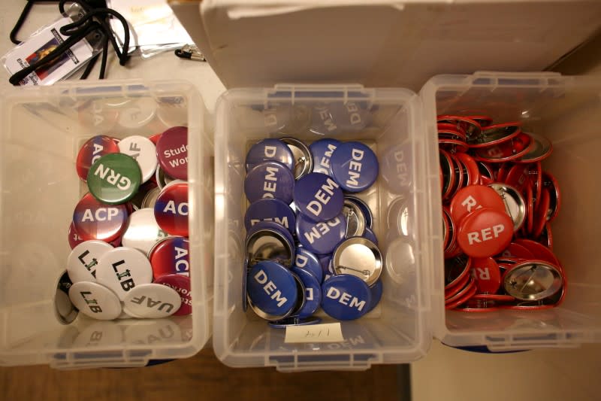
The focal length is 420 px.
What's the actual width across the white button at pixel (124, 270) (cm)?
5.4 cm.

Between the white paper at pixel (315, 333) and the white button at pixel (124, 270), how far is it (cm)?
19.6 cm.

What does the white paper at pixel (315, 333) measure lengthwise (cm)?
5.1 cm.

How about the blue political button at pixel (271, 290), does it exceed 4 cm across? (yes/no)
Yes.

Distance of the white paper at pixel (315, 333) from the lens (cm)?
37.8 cm.

